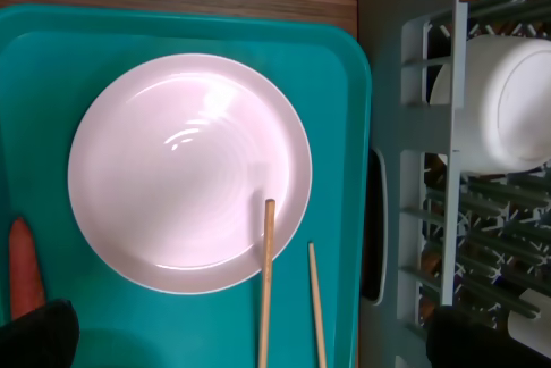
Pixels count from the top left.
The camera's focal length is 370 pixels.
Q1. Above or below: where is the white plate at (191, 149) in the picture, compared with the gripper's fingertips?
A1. above

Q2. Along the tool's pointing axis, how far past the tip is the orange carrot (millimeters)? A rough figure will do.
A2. 136 mm

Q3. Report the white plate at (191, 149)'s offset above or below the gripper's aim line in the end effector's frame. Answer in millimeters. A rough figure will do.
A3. down: 30 mm

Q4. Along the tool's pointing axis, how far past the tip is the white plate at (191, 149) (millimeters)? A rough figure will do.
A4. 208 mm

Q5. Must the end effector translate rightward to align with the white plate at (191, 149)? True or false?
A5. false

